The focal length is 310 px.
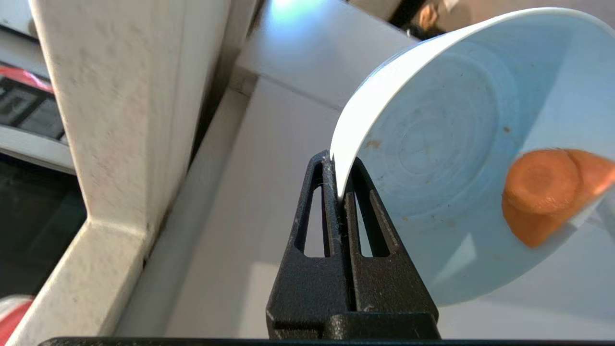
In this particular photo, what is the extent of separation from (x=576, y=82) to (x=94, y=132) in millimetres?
228

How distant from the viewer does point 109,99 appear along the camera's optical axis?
0.140 metres

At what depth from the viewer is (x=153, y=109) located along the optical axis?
14.7 cm

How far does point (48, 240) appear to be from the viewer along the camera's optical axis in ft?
1.238

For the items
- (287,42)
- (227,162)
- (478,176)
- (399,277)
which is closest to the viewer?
(399,277)

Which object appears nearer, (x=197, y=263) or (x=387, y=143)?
(x=387, y=143)

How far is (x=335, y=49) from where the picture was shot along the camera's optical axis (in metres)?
0.570

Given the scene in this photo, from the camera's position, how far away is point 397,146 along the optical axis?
0.562 feet

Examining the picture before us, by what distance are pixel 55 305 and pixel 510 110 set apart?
288 millimetres

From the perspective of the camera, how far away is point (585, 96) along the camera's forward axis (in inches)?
5.55

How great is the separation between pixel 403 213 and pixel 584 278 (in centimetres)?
38.2

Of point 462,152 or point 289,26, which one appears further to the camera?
point 289,26

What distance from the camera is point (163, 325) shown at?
0.252 m

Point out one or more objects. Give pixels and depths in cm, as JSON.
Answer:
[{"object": "dish", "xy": [461, 158], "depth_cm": 18.3}]

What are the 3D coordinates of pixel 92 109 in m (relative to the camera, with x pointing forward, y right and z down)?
(0.145, -0.100, -0.032)

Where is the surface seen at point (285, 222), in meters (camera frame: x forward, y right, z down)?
(0.328, -0.023, 0.047)

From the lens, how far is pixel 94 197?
206 millimetres

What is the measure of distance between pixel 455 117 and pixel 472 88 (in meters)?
0.017
